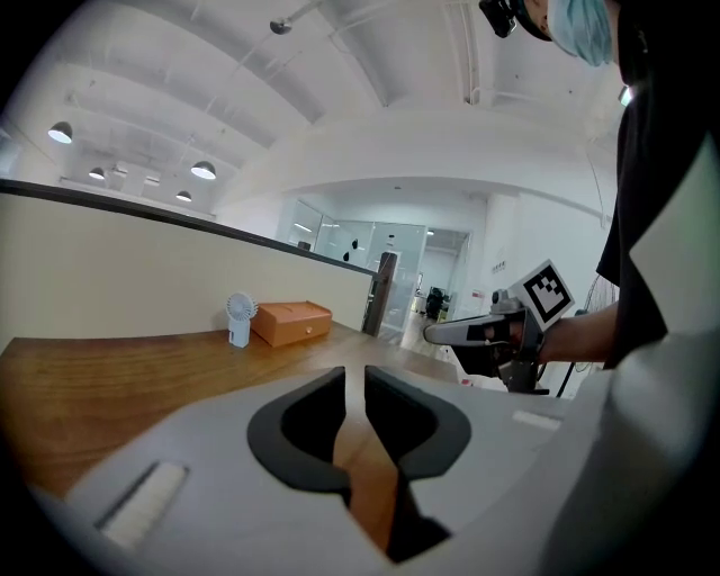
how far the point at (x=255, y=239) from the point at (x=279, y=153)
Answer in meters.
4.135 m

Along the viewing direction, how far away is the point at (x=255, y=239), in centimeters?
44.1 cm

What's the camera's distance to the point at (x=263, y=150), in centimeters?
327.2 cm

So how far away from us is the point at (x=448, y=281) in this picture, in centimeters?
418.2 cm

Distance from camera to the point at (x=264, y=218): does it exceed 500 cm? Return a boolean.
False

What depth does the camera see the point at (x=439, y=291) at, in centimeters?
428.8 cm

